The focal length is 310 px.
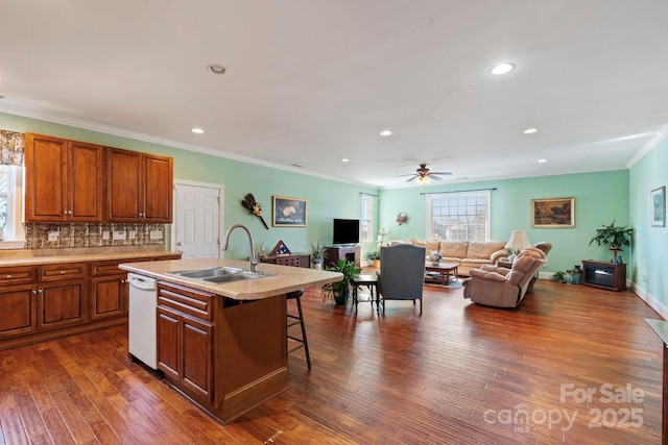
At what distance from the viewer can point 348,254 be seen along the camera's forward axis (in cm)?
813

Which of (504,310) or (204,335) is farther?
(504,310)

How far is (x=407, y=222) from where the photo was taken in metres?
9.50

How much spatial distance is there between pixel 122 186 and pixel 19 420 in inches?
109

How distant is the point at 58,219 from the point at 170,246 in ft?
4.70

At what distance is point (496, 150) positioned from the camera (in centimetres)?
523

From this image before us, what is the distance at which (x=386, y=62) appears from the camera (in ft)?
7.96

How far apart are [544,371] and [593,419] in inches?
26.0

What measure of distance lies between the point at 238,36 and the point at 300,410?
8.58ft

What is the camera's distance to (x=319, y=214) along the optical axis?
768cm

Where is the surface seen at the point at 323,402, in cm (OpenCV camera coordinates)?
(-8, 130, 224)

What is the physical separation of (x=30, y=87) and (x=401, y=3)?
3.46 metres

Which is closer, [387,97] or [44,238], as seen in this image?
[387,97]

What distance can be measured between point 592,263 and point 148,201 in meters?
8.26

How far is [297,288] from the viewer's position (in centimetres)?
204

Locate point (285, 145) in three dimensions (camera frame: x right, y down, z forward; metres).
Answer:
(-0.77, -1.23, 4.95)

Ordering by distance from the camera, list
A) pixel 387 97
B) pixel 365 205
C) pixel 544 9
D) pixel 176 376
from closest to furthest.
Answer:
1. pixel 544 9
2. pixel 176 376
3. pixel 387 97
4. pixel 365 205

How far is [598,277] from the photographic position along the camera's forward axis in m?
6.31

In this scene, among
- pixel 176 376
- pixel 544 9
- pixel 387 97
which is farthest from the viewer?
pixel 387 97

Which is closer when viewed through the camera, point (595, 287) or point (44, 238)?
point (44, 238)

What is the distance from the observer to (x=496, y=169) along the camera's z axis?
22.7 ft

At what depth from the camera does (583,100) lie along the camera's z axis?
312cm

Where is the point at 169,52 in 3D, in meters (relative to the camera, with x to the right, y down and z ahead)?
(-1.24, -1.28, 2.34)
